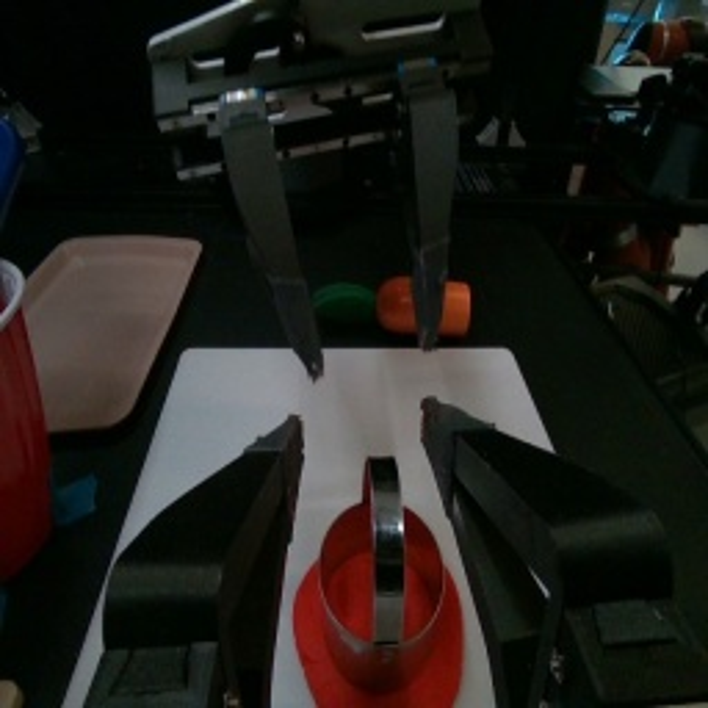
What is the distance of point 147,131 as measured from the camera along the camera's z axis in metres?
0.612

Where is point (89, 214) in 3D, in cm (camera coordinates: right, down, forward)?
(-29.7, -11.9, 48.2)

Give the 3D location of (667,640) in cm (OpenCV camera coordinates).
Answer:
(4.9, 3.4, 6.7)

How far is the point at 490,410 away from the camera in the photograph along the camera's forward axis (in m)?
0.298

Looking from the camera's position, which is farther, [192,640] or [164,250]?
[164,250]

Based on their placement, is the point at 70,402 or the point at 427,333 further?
the point at 70,402

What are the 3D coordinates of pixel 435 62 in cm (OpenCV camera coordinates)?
(3.3, -8.9, 17.3)

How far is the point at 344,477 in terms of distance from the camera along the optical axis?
25.9 centimetres

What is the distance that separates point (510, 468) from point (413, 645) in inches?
3.56

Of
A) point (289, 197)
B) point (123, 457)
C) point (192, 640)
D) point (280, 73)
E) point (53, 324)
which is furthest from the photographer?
point (289, 197)

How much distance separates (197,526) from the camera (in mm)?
81

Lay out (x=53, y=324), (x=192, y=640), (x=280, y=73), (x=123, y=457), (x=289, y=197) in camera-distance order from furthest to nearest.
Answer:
1. (x=289, y=197)
2. (x=53, y=324)
3. (x=123, y=457)
4. (x=280, y=73)
5. (x=192, y=640)

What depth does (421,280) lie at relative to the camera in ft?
0.627

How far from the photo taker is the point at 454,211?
49.6cm

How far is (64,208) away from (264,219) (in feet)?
1.449

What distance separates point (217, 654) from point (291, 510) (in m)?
0.058

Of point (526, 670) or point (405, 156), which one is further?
point (405, 156)

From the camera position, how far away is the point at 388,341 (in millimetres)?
344

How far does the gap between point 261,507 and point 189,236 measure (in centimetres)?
40.8

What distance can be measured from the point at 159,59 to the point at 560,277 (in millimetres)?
371

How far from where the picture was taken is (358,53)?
0.553ft

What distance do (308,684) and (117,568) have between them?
14.1 centimetres

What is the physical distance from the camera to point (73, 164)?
0.574 meters
